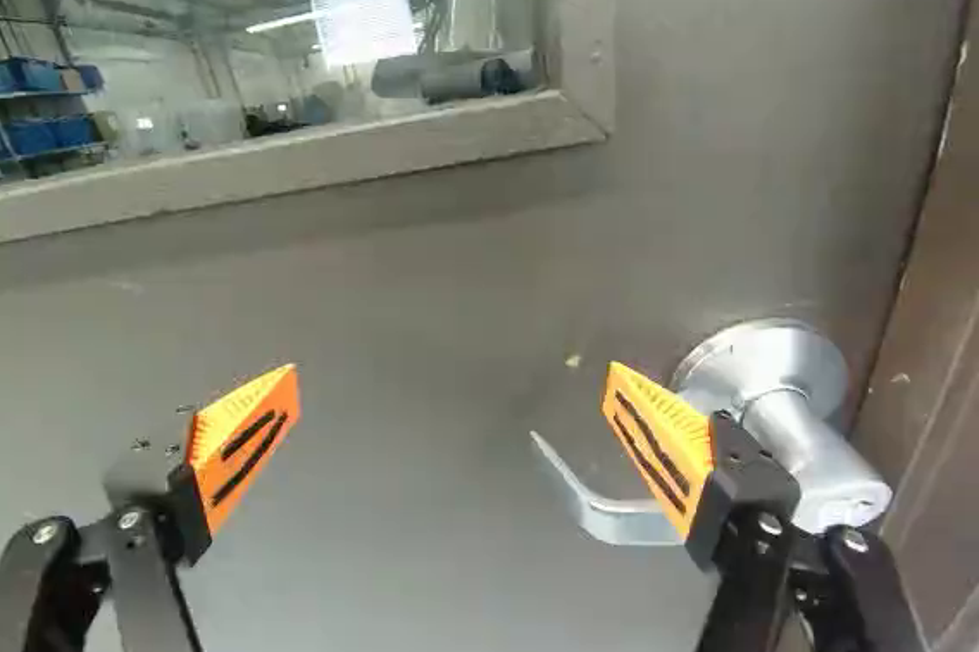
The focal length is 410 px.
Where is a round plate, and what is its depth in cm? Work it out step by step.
Position in the image: (750, 359)
Endpoints: (678, 366), (845, 369)
Size in pixels = sqrt((845 - 678)**2 + (369 - 366)**2) = 167 px
True size ~ 8.0 cm
Distance from the camera = focal length * true size / size in pixels = 410 * 8.0 / 167 = 19.6 cm
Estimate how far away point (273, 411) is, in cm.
16.4
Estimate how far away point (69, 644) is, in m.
0.09
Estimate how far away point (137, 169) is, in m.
0.18
